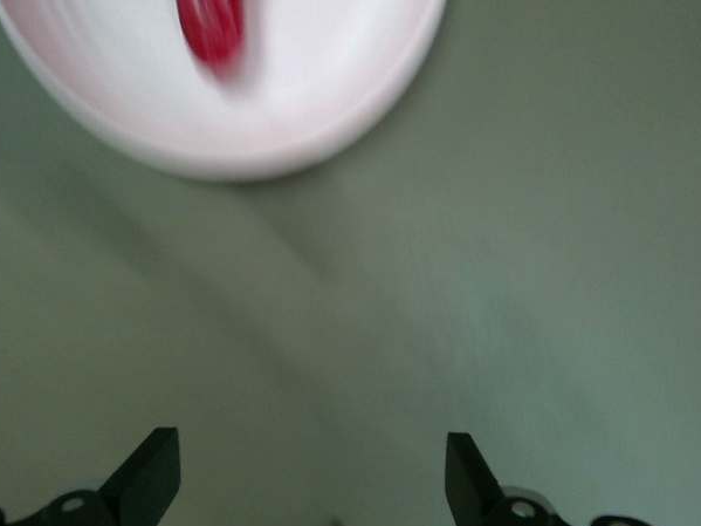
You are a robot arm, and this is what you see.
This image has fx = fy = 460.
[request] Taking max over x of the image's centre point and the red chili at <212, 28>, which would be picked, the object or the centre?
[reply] The centre
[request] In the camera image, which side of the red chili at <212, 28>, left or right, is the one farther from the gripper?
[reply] Left
